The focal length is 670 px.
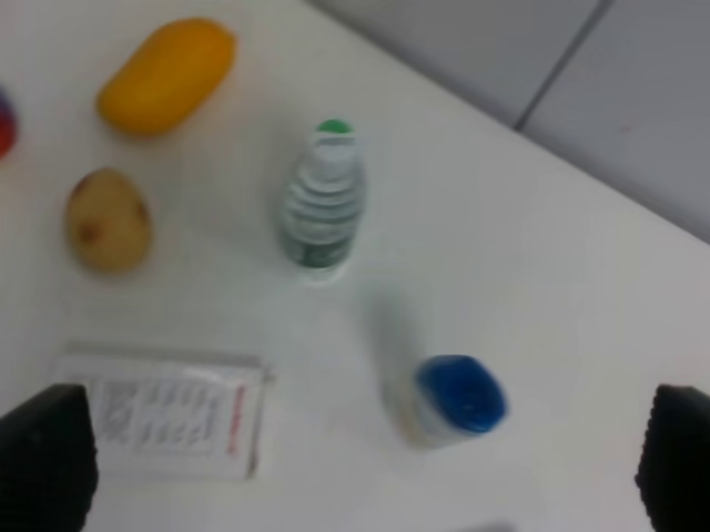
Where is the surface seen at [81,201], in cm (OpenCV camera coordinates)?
(-20.0, -4.8, 49.5)

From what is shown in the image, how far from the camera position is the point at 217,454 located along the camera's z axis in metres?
0.499

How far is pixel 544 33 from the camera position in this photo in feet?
1.710

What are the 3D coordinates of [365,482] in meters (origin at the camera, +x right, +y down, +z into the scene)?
(0.006, 0.161, 0.507)

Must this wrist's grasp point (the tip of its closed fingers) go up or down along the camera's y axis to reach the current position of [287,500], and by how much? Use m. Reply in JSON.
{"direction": "down", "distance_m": 0.141}

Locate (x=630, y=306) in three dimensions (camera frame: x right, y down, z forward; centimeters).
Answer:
(22.9, 3.3, 57.2)

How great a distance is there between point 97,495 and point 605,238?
0.452 meters

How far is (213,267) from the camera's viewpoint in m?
0.543

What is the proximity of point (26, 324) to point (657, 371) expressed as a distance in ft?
1.633

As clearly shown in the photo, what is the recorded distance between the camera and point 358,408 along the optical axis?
0.523 m

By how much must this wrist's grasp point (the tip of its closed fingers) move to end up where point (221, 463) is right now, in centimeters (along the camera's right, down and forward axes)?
(-10.2, 11.5, 37.7)

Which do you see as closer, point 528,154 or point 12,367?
point 12,367

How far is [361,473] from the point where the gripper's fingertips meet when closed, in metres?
0.408

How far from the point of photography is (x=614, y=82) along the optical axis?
523 millimetres

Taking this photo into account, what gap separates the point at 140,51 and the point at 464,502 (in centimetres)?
42.9

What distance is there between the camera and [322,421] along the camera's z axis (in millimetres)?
517

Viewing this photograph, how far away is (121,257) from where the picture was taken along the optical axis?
1.647 ft

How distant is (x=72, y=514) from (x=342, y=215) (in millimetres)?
353

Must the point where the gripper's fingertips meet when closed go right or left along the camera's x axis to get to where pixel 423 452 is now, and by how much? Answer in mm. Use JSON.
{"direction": "right", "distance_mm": 48}

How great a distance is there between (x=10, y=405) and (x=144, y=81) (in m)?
0.259

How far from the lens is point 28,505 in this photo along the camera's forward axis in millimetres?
97

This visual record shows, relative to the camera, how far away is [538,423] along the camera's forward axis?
0.534 meters

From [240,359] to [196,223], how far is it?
4.66 inches

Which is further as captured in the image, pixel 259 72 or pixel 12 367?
pixel 259 72

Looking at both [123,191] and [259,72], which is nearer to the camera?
[123,191]
